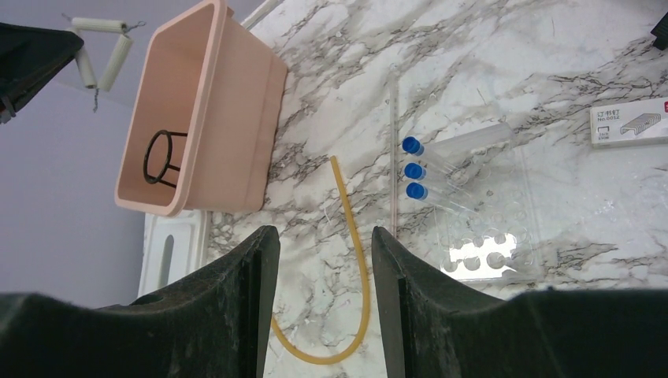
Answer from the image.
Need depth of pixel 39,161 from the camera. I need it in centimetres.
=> 70.1 cm
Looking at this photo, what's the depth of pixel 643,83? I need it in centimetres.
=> 26.3 cm
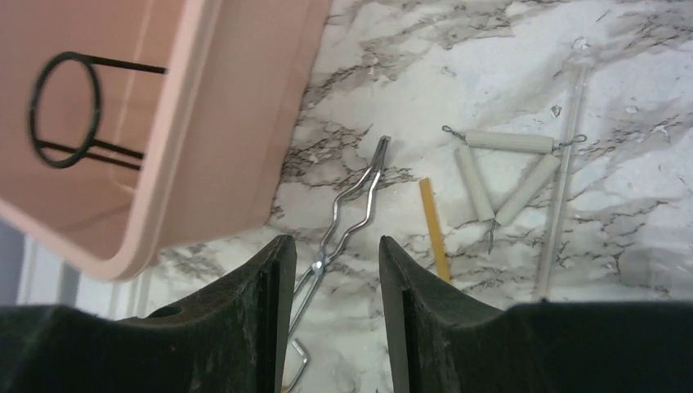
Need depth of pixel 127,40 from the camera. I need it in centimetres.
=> 33.1 cm
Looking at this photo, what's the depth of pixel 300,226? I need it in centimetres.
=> 31.1 cm
